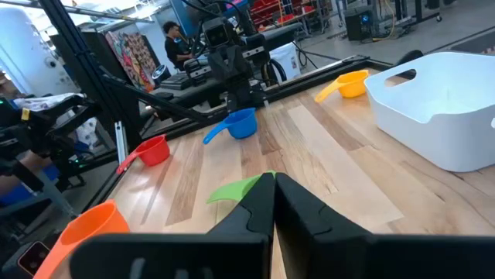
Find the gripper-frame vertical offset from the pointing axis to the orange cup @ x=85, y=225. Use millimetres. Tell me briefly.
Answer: It's 206 mm down.
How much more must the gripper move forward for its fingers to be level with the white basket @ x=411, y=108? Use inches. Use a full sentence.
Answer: Moving straight along its axis, the tool tip reaches the level of the white basket @ x=411, y=108 after 13.1 in.
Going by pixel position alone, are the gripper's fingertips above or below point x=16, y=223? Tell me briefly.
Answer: The gripper's fingertips appear above point x=16, y=223 in the shot.
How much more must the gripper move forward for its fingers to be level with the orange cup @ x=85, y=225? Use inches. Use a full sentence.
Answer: Moving straight along its axis, the tool tip reaches the level of the orange cup @ x=85, y=225 after 8.8 in.
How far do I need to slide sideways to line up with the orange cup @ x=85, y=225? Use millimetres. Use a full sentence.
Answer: Taken left-right from the claw, the orange cup @ x=85, y=225 is located 274 mm left.
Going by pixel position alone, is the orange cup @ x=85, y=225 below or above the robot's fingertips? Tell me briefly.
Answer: In the image, the orange cup @ x=85, y=225 is below the robot's fingertips.
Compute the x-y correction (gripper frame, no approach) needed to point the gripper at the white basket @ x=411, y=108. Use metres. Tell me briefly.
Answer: Shift 0.268 m right and 0.042 m down.
